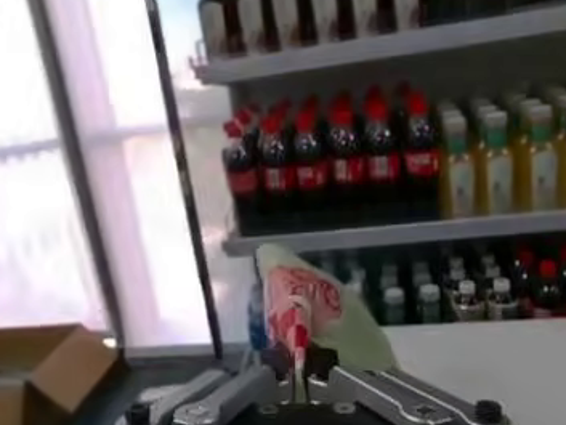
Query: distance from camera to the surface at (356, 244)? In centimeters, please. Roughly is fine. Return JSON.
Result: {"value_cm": 108}
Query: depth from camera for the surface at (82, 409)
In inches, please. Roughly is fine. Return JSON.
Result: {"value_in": 70}
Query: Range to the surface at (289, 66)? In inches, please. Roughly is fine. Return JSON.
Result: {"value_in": 40}
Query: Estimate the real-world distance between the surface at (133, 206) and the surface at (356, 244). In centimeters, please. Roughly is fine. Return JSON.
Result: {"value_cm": 103}
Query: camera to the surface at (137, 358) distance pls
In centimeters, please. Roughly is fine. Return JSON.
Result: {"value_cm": 202}
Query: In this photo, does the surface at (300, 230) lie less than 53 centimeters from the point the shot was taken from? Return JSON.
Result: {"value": false}
